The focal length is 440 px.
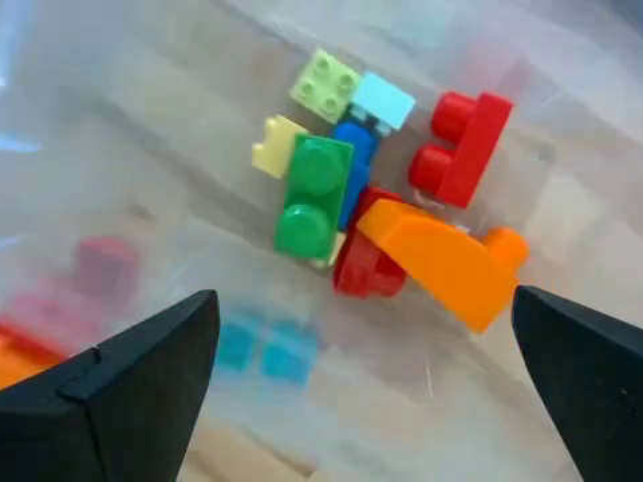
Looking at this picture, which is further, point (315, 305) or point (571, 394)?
point (315, 305)

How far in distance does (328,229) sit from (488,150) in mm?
101

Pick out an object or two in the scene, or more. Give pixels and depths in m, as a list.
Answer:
- tub [351, 334]: 0.288 m

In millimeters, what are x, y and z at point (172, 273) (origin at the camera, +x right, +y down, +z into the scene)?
(-99, 22, 293)

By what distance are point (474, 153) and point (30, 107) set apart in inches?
11.14

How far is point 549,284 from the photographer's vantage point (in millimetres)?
275

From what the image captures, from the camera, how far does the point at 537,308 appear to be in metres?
0.094

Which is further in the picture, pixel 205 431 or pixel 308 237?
pixel 205 431

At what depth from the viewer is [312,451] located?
299mm

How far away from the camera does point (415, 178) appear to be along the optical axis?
0.250 metres

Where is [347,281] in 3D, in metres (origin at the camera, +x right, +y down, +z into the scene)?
(0.015, 0.024, 0.253)

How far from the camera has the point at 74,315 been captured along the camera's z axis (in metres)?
0.301

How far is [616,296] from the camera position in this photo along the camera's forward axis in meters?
0.272

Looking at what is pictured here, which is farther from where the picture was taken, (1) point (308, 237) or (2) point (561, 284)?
(2) point (561, 284)

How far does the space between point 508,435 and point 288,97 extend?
26.5cm

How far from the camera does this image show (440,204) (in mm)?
273

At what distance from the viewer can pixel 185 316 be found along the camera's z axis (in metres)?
0.089

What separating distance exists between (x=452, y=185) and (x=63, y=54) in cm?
25.9
